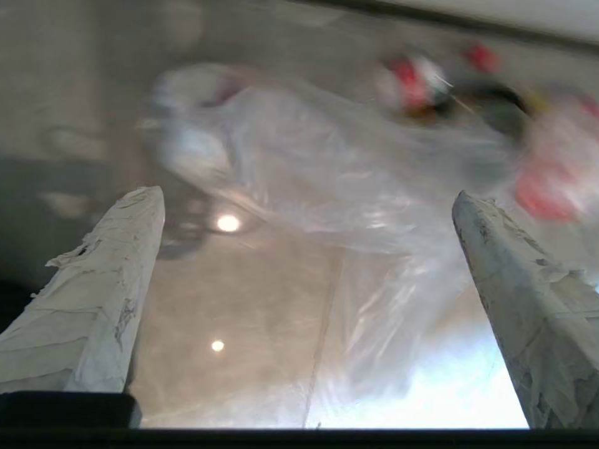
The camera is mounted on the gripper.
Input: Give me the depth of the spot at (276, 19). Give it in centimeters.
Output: I'd estimate 54.5 cm.
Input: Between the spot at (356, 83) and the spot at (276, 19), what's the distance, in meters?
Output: About 0.145 m apart.
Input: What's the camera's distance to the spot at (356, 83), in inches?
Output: Depth: 23.6 in.
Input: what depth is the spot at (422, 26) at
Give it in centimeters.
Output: 59.5 cm or so.
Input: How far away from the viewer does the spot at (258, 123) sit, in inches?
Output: Approximately 23.0 in.
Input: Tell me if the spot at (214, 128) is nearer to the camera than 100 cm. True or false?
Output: True
